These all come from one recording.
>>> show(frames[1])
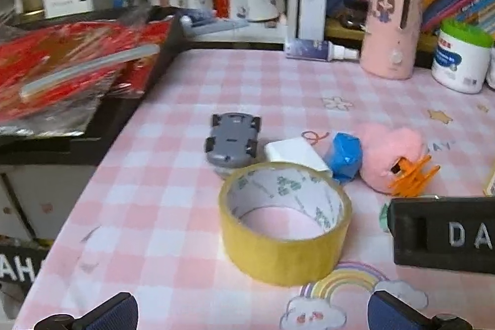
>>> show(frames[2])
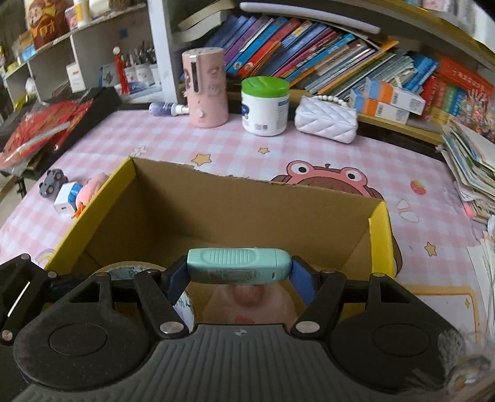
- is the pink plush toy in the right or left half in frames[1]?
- Right
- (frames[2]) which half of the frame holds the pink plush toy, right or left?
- Left
